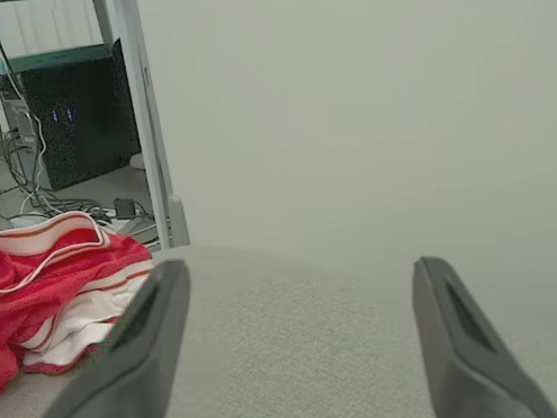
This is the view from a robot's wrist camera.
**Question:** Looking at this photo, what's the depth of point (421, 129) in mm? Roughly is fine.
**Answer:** Point (421, 129) sits about 744 mm away.

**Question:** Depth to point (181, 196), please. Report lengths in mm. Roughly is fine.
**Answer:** 1163 mm or so.

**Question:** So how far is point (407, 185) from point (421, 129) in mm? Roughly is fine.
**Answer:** Straight line: 86 mm.

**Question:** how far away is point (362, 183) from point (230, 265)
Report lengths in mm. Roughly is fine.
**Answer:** roughly 345 mm

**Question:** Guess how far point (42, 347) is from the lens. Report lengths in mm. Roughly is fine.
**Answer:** Roughly 391 mm.

